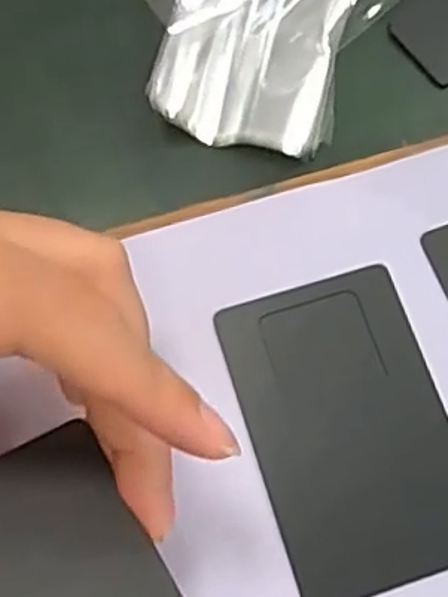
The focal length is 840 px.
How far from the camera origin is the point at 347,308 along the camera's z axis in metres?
0.24

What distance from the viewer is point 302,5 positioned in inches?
11.58

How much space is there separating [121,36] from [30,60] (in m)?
0.03

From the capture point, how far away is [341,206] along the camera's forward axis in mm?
254

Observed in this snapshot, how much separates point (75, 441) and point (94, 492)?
14 mm

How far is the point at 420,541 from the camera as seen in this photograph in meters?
0.22

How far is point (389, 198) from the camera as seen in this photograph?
0.26 meters

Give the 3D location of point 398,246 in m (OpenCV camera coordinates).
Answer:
(0.052, -0.016, 0.250)

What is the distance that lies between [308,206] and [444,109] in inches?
2.75

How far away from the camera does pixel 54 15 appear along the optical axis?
0.31 metres

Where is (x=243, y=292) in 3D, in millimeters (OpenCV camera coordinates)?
(6, -2, 245)

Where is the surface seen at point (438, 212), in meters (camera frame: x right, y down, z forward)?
(0.065, -0.026, 0.253)

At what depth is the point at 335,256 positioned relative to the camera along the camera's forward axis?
0.25 m

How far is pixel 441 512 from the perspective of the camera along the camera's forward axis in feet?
0.74

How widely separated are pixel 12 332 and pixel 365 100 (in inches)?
6.90

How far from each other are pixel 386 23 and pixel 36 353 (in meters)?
0.20

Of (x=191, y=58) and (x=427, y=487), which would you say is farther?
(x=191, y=58)

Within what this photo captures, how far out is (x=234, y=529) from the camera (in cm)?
22.3
